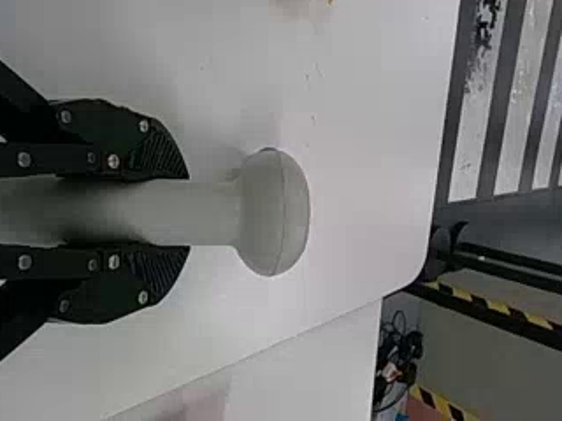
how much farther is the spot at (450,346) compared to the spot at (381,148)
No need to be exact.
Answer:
5 ft
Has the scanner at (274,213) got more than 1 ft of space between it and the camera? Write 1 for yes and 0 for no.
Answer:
0
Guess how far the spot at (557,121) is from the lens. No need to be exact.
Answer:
11 ft
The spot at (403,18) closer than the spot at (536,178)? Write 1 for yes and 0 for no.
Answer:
1
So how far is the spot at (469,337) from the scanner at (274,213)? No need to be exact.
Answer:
7 ft
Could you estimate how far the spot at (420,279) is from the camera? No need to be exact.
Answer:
7 ft
